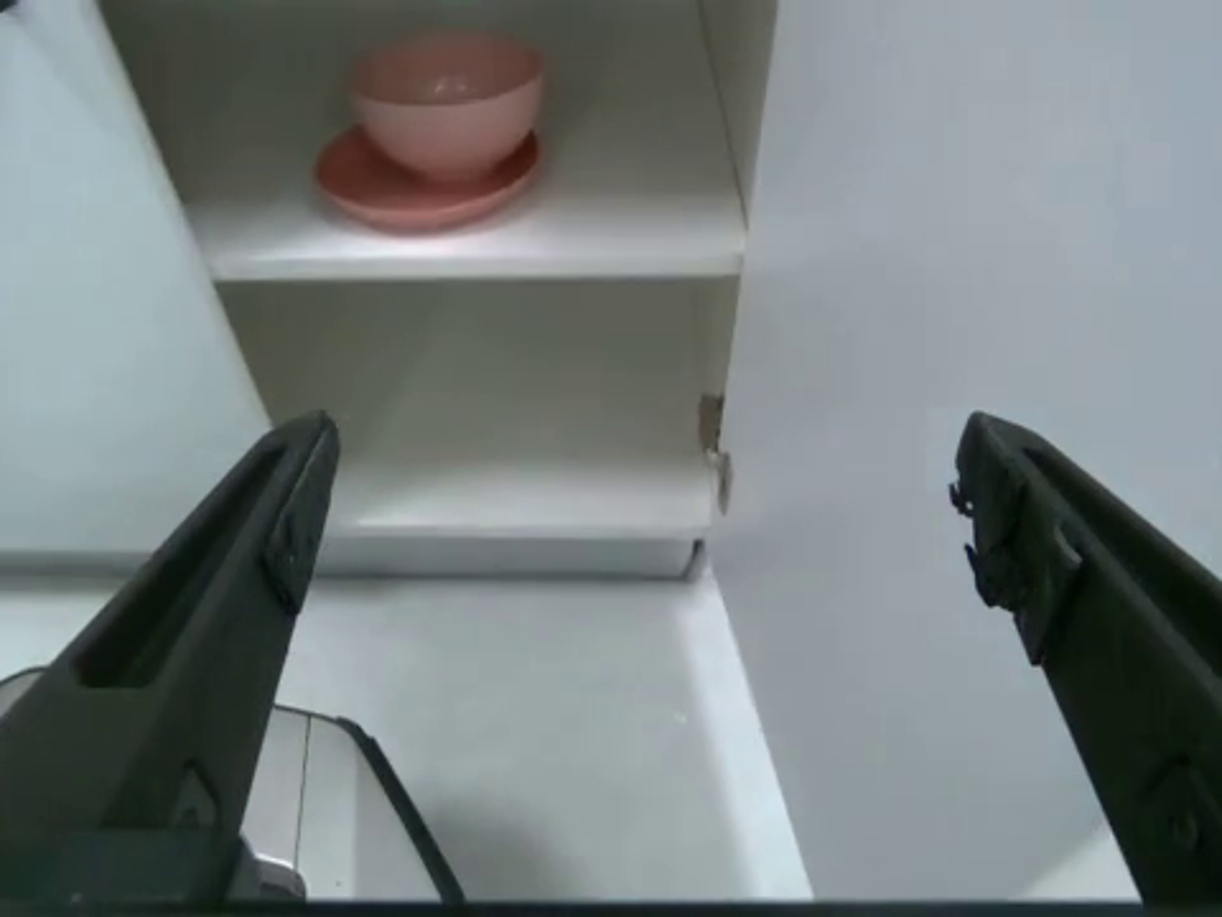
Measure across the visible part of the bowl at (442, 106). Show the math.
Physical size ≈ 12.4 cm
Edges: (355, 106), (538, 106)
Size in the image = 538 - 355 = 183 px
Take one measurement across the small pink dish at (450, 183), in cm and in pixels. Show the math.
Physical size ≈ 15.2 cm
Edges: (316, 177), (524, 187)
Size in the image = √((524 - 316)² + (187 - 177)²) = 208 px
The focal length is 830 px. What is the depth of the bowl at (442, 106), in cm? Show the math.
Distance = focal length · physical size / size in the image = 830 · 12.4 / 183 = 56.2 cm
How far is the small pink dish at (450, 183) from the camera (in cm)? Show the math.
Distance = focal length · physical size / size in the image = 830 · 15.2 / 208 = 60.7 cm
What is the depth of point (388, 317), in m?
0.93
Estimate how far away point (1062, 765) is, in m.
0.30
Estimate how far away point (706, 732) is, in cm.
75.0
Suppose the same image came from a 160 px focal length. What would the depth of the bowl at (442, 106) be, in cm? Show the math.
Distance = focal length · physical size / size in the image = 160 · 12.4 / 183 = 10.8 cm
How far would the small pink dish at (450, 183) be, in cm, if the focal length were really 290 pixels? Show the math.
Distance = focal length · physical size / size in the image = 290 · 15.2 / 208 = 21.2 cm
